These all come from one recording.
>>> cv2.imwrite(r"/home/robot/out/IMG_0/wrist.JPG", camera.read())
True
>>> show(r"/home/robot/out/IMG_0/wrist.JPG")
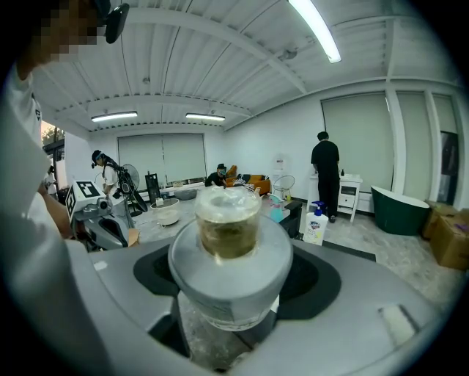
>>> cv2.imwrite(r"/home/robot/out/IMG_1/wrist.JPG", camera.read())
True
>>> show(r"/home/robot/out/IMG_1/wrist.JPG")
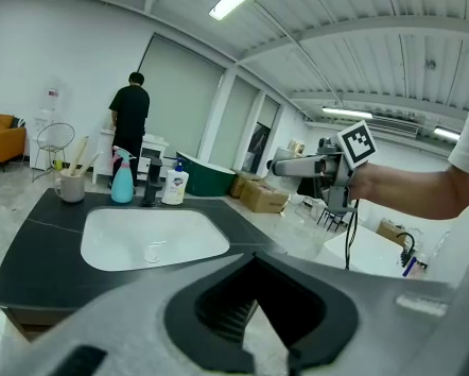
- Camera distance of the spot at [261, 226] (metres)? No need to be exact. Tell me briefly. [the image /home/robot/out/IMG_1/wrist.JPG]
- Depth: 2.5 meters.
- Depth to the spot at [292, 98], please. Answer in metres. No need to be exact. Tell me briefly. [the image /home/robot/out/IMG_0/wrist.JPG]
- It's 2.2 meters away.
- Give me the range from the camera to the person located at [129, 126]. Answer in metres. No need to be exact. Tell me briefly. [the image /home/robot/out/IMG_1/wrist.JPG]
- Approximately 1.8 meters.
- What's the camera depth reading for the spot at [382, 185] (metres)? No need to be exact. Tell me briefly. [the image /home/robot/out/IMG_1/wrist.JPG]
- It's 0.2 meters away.
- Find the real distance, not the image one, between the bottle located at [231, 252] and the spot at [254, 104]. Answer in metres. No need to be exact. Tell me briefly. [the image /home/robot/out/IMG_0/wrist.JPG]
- About 4.0 meters, straight-line.
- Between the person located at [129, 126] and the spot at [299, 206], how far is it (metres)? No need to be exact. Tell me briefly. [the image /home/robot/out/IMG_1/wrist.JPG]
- Best guess: 4.3 meters.
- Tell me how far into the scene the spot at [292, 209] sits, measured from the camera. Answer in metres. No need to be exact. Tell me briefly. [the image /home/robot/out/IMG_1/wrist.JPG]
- That's 3.9 meters.
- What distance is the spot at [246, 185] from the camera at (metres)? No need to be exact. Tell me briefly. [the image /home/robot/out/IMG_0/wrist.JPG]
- Estimated at 3.6 meters.
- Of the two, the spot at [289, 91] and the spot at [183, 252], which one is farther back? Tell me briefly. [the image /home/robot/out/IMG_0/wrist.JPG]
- Probably the spot at [289, 91].
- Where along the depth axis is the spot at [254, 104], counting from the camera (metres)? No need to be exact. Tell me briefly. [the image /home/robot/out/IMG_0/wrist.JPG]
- I'd say 3.1 meters.
